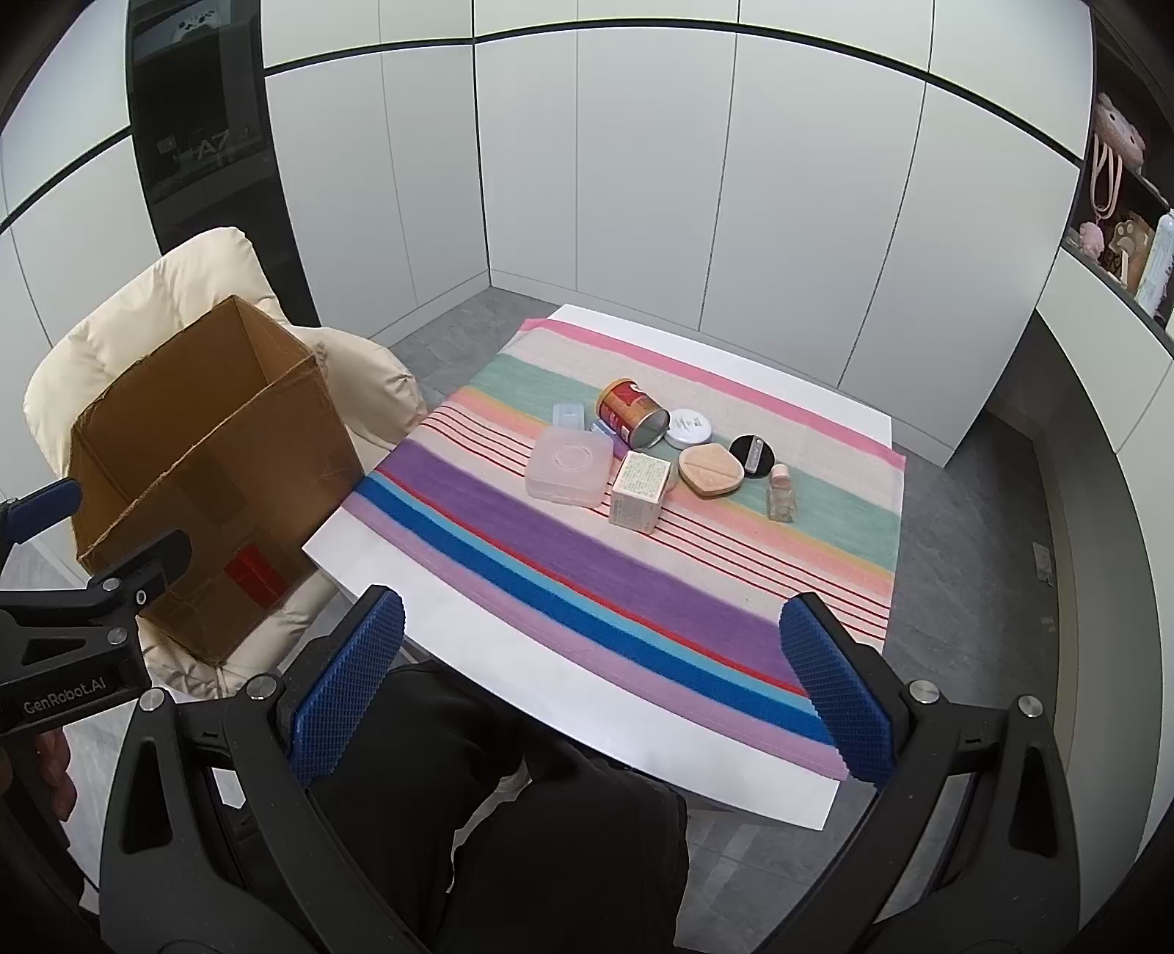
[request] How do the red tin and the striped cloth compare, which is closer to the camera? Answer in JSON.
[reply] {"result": "striped cloth"}
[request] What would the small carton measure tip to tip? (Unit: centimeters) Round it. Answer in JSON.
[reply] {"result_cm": 7}
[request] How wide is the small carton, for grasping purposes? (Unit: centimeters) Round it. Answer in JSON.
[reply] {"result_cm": 5}
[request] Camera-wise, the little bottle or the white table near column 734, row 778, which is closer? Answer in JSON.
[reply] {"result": "white table"}
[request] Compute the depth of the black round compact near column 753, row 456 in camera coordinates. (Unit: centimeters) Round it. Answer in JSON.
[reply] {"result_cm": 47}
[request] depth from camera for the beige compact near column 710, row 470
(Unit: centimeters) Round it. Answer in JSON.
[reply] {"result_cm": 46}
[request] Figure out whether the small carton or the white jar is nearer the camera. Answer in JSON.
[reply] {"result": "small carton"}
